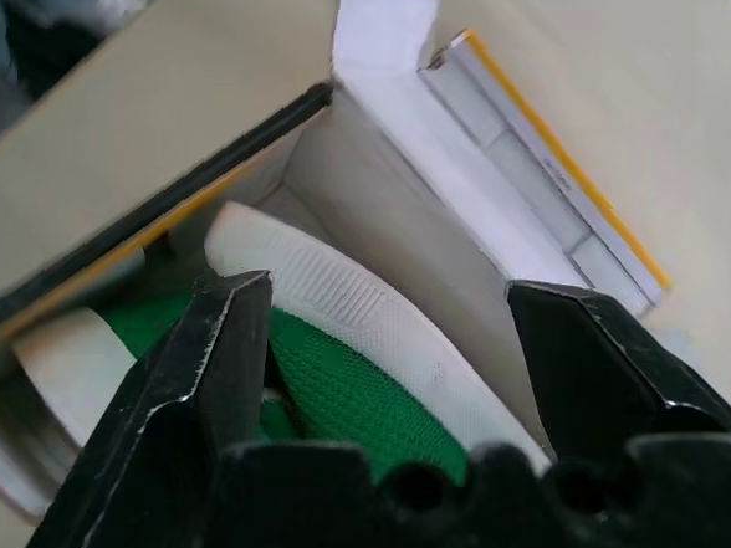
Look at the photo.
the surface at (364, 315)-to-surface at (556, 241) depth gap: 1.8 in
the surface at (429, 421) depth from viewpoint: 6.4 in
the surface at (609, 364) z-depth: 2.7 in
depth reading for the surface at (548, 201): 8.2 in
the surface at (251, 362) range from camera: 3.2 in
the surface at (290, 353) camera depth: 5.9 in
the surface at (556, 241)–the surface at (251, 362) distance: 6.3 in
